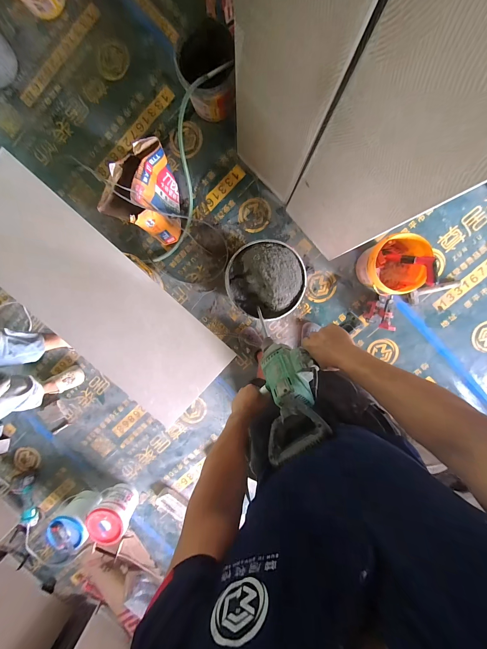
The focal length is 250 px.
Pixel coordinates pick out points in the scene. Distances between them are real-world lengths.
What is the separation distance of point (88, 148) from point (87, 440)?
1575 mm

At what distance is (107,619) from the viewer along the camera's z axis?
4.987 ft

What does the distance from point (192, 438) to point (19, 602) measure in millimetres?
1352

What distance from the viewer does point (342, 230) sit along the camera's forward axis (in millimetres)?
972

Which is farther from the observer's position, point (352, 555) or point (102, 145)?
point (102, 145)

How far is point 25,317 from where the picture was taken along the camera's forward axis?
1.389 meters

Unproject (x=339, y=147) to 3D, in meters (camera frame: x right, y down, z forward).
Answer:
(0.257, -0.474, 0.674)

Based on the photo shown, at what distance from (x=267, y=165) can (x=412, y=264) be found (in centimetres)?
74.5

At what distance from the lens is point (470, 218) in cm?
118.6

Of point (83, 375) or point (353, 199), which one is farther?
point (83, 375)

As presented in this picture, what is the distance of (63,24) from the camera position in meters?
1.168

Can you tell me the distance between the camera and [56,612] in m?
1.501

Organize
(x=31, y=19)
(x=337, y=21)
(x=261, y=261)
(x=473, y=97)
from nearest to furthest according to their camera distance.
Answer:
(x=473, y=97)
(x=337, y=21)
(x=261, y=261)
(x=31, y=19)

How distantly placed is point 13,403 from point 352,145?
1421mm

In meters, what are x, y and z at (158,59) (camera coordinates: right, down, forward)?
(-0.383, -1.202, 1.140)

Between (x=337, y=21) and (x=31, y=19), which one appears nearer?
(x=337, y=21)

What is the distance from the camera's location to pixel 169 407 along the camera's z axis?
1080mm

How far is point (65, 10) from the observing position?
1164 millimetres

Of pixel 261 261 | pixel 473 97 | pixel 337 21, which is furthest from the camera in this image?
pixel 261 261

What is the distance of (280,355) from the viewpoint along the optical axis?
62.7 cm

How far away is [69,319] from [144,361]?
32.4 centimetres

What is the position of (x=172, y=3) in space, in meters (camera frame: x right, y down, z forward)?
(-0.313, -1.419, 1.112)

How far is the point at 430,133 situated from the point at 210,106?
0.951 metres
